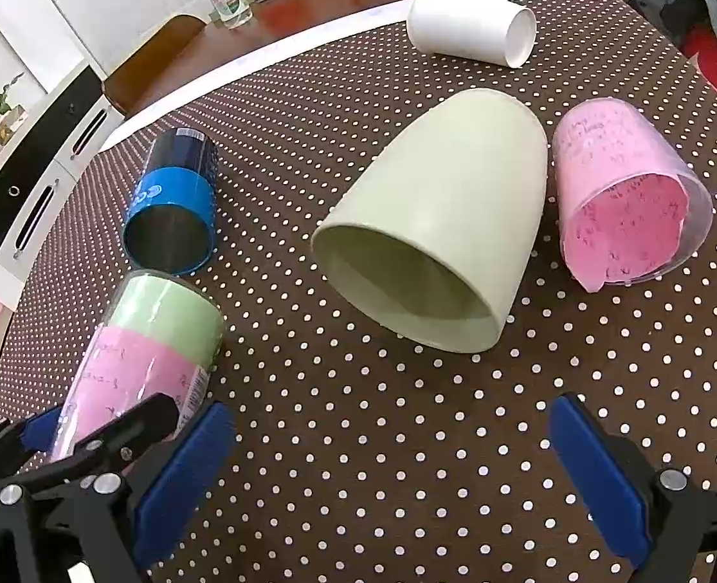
Find the distance between the brown dotted tablecloth located at (453, 437) and the surface at (304, 328). I need it in cm. Round it.

10 cm.

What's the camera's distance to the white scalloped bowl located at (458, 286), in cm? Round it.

I'd need a view that shows the white scalloped bowl, and this one doesn't.

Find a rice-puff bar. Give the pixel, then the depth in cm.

I don't see the rice-puff bar anywhere in the frame.

Between the surface at (488, 71) and the pale green cup located at (440, 225), which is nearer the lens?

The pale green cup located at (440, 225).

Is the gap between the camera and the white cup smaller than 10 cm? True or false?

False.

